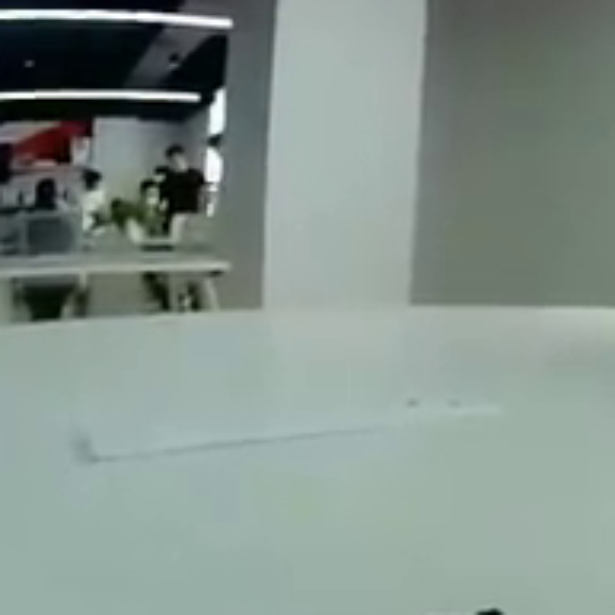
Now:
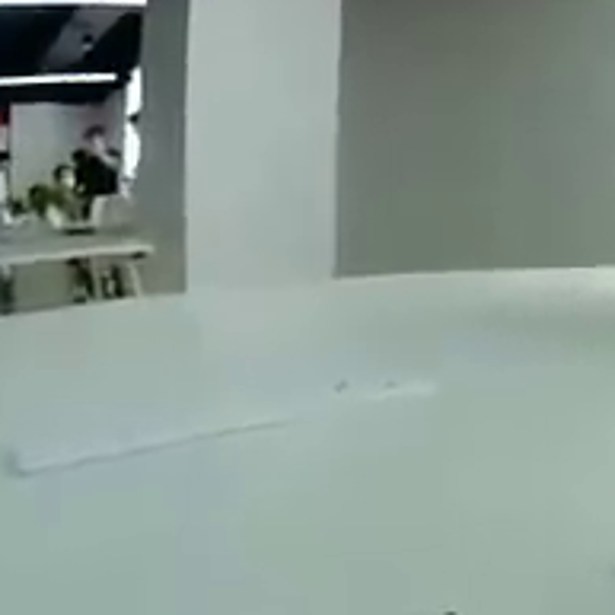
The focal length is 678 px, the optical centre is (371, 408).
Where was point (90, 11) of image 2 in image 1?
[176, 30]
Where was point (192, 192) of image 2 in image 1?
[272, 214]
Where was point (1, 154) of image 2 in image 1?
[83, 166]
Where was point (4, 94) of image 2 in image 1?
[88, 106]
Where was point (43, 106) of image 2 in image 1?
[126, 121]
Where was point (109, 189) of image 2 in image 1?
[190, 208]
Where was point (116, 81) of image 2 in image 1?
[200, 101]
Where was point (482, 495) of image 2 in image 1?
[535, 512]
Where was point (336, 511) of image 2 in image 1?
[391, 517]
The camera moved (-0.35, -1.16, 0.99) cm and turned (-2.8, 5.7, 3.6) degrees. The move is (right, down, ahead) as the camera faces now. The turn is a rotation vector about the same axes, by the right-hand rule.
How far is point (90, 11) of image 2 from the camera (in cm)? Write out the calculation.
Same point in image 1: (176, 30)
Lens distortion: too large to triangulate
Depth ≈ 422.1 cm
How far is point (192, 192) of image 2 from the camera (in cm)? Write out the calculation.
Same point in image 1: (272, 214)
Lens distortion: too large to triangulate
Depth ≈ 248.7 cm
